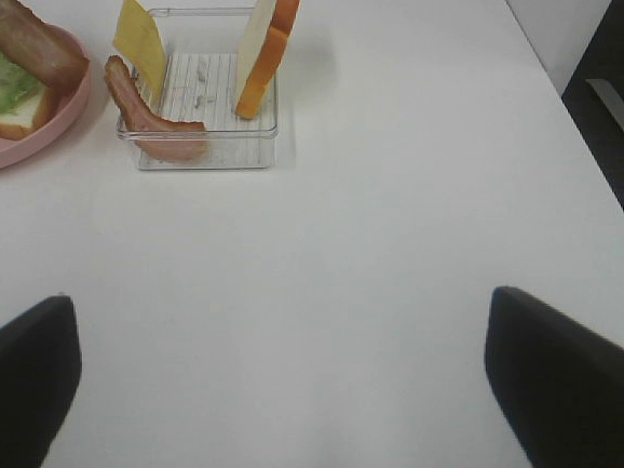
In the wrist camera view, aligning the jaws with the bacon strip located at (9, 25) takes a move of 21.5 centimetres left and 3.8 centimetres up.
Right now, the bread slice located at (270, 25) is 35.8 centimetres from the gripper tips.
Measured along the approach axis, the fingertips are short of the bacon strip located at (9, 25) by 37.4 centimetres.
